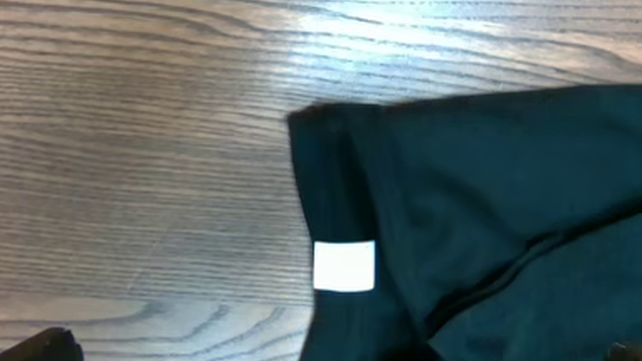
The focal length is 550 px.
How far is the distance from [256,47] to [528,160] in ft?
0.516

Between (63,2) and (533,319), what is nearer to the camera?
(63,2)

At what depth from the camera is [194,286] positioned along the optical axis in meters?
0.302

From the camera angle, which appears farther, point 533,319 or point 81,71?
point 533,319

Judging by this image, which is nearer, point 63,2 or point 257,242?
point 63,2

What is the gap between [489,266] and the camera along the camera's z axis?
0.973ft

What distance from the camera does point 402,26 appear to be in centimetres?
27.6

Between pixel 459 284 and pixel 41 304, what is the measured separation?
0.226 metres

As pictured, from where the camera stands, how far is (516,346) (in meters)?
0.293

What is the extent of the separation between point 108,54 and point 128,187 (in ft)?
0.221

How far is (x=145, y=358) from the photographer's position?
0.310m

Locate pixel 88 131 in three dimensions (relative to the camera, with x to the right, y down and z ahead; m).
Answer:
(-0.117, -0.025, 0.278)

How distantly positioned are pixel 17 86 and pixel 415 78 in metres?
0.198

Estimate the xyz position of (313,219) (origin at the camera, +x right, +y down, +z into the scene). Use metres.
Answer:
(-0.004, 0.021, 0.294)

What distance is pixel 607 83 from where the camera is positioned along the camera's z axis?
0.953 feet

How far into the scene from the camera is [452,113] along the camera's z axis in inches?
11.24

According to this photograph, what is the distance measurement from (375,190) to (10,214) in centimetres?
18.8

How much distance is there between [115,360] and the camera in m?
0.309

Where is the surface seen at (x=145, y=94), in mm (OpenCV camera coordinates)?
(-87, -43, 276)

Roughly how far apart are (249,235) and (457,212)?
0.372 feet

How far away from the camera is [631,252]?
0.968 feet
